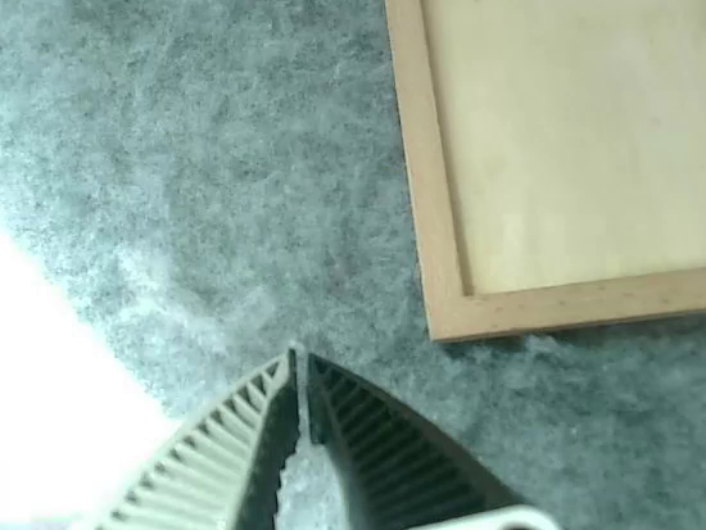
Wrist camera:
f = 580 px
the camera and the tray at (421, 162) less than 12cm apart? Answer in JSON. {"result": false}
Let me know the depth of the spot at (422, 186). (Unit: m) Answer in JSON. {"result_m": 0.150}
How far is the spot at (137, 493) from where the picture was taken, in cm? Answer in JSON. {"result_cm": 8.4}
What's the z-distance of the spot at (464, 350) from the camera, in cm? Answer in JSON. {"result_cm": 14.6}
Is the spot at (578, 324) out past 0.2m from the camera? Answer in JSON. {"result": false}
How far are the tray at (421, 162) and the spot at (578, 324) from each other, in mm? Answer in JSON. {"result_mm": 56}
